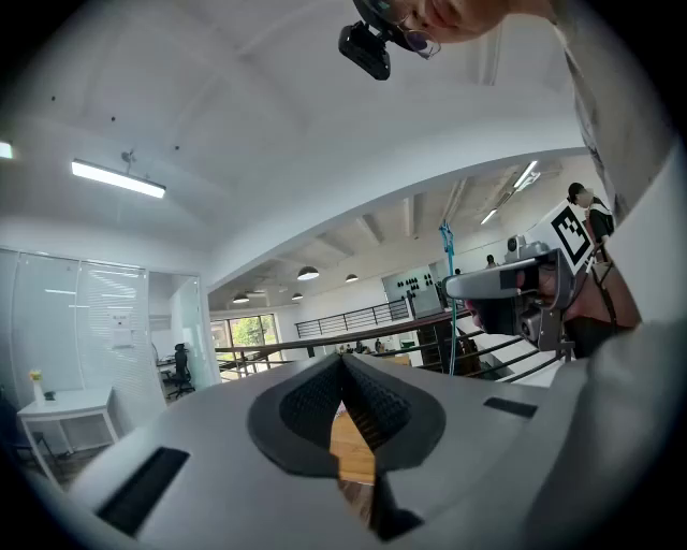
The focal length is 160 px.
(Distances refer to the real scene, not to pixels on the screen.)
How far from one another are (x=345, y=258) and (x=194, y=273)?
5298mm

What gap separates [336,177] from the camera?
1579 millimetres

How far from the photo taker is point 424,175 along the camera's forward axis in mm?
1201

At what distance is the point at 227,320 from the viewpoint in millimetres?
5042

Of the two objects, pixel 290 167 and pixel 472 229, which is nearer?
pixel 290 167

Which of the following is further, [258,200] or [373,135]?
[258,200]

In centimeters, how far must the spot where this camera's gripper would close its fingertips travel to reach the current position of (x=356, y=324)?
751.6

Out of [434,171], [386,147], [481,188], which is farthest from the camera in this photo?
[481,188]

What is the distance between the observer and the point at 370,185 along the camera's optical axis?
1408 millimetres

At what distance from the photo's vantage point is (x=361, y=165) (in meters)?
1.476

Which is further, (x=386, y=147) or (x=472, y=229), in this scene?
(x=472, y=229)

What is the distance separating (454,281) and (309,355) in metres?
1.744

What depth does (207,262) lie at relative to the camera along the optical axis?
2474mm

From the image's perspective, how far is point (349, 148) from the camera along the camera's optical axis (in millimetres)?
1570

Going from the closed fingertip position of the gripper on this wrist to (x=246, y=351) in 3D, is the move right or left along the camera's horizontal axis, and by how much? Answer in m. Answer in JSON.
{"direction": "left", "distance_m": 1.395}

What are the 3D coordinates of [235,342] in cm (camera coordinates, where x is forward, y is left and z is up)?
(531.6, 412.3, -258.4)

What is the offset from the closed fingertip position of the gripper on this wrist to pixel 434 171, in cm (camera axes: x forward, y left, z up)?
(105.7, -79.9, 97.1)

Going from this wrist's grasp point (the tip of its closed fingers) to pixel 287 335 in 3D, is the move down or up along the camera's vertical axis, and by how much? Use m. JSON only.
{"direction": "down", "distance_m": 2.859}

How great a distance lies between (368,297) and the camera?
7285 millimetres

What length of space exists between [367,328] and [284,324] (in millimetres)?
3924

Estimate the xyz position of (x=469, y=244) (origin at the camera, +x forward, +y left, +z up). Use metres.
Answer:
(5.635, -5.267, 1.285)

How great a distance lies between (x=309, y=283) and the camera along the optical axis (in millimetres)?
7708

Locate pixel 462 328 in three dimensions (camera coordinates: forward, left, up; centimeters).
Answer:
(418.1, -367.7, -162.9)

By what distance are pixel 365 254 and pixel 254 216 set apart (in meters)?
5.500

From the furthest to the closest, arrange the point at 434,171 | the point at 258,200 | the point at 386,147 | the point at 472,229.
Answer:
1. the point at 472,229
2. the point at 258,200
3. the point at 386,147
4. the point at 434,171

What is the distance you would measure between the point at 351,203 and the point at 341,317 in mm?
6562

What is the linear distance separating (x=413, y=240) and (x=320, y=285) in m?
4.665
